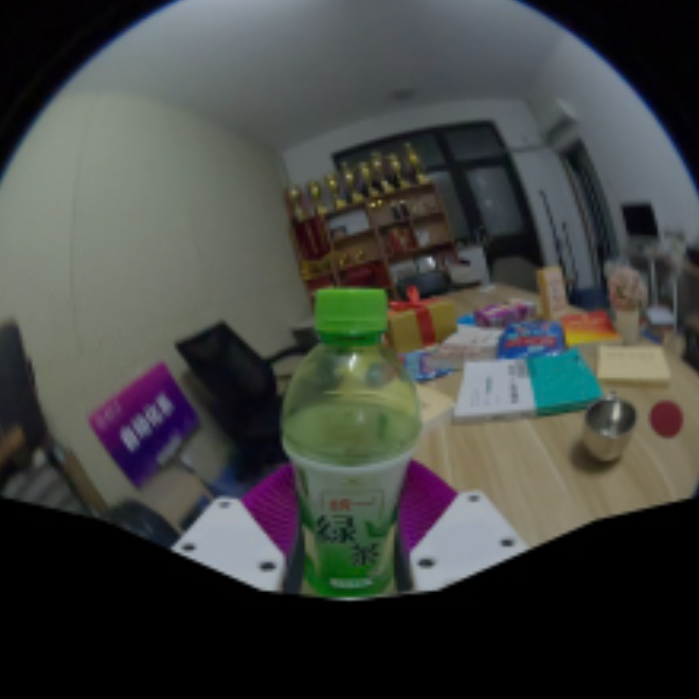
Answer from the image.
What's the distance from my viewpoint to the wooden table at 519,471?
26.2 centimeters
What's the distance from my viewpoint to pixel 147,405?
109.3 centimeters
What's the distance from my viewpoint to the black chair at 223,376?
133.2 centimeters
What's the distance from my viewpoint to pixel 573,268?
248.4 centimeters
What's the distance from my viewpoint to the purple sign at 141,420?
102.4 centimeters
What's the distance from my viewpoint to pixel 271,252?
256.2 centimeters
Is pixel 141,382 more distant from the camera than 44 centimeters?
yes
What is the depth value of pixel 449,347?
67.0 centimeters
